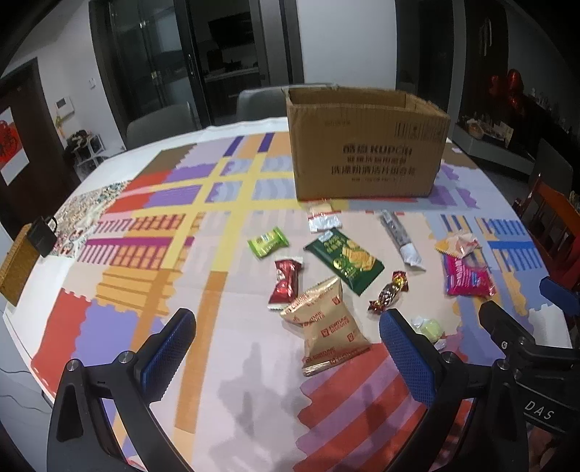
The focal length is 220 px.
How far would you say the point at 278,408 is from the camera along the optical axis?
164 mm

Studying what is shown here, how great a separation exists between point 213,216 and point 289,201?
12.4 cm

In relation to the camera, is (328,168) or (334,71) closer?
(328,168)

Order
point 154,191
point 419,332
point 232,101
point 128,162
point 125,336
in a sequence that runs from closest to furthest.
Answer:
point 419,332
point 125,336
point 154,191
point 128,162
point 232,101

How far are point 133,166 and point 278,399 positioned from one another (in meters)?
0.777

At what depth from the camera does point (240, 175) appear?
0.421 m

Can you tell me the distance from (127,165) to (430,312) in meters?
0.925

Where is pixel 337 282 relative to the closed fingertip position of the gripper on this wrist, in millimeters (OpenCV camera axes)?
(48, 0, 78)

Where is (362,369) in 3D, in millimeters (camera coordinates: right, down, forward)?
(71, 117, 180)

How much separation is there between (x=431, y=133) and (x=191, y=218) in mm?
395

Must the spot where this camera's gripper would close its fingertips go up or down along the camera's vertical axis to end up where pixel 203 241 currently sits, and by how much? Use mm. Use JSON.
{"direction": "up", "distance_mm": 42}

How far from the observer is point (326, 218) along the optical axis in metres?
0.303

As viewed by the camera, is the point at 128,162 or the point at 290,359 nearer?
the point at 290,359

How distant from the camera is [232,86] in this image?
2657mm

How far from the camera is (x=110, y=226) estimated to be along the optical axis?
37.4 cm

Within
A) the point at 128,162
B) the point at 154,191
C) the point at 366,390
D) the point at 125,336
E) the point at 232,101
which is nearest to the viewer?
the point at 366,390

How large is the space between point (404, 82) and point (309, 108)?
11.761ft

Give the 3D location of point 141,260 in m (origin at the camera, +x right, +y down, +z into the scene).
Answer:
(-0.230, 0.022, 0.298)

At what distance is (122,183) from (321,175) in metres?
0.582

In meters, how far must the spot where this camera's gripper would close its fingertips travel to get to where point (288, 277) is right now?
0.106

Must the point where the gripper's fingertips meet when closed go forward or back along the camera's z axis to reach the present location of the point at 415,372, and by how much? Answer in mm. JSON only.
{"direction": "back", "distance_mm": 64}

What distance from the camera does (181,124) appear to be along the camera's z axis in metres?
0.753

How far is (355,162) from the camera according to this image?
0.932 feet

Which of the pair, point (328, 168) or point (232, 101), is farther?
point (232, 101)

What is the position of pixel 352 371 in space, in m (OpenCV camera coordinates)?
(0.061, 0.117, 0.181)

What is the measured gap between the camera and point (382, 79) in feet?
3.348

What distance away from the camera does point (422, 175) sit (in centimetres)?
29.1
